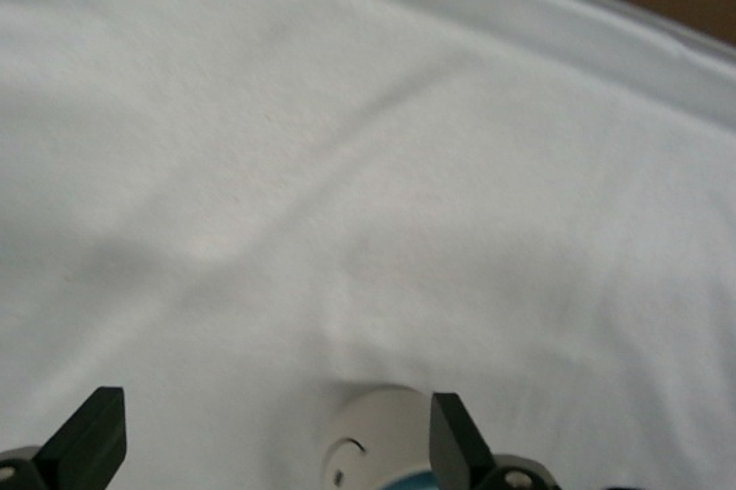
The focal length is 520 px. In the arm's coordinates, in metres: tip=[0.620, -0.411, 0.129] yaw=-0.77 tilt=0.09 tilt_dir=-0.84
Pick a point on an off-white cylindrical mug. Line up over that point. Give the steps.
Off-white cylindrical mug: pixel (378, 424)
Spot straight below the gripper: (273, 311)
Offset right in the picture ≈ 0.052 m
Offset up in the picture ≈ -0.052 m
Picture right, in the arm's axes = (cos(yaw), sin(yaw)) = (cos(-0.77), sin(-0.77)) = (0.718, -0.696)
Picture up, in the arm's axes = (-sin(yaw), cos(yaw)) = (0.696, 0.718)
Move = offset right × picture right + offset up × picture up = 0.052 × (0.718, -0.696) + (-0.052) × (0.696, 0.718) = (0.001, -0.074) m
Goal = tip + move = (0.620, -0.411) + (0.001, -0.074) = (0.621, -0.485) m
Distance to move = √(0.001² + (-0.074)²) = 0.074 m
Lined up to begin with (within 0.02 m)? 0.074 ≥ 0.02, so no
